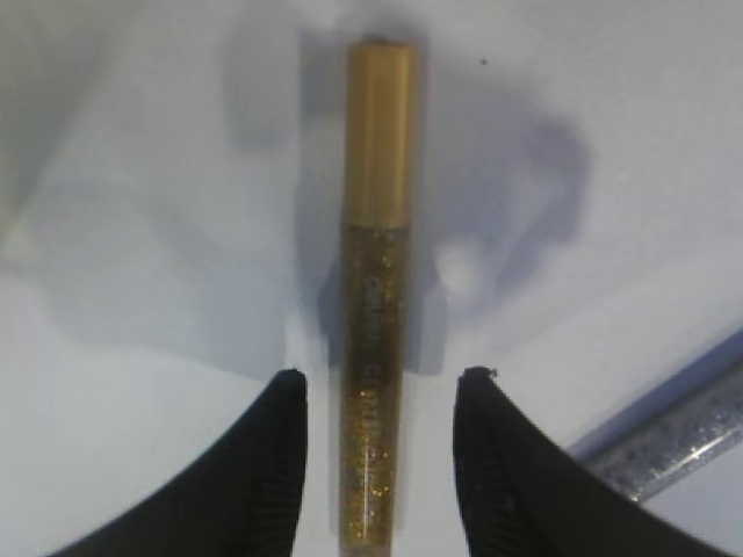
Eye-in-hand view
**Question:** Could you estimate how far the glitter glue tube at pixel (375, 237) is from the fingertips of the gripper?
**Answer:** approx. 4 cm

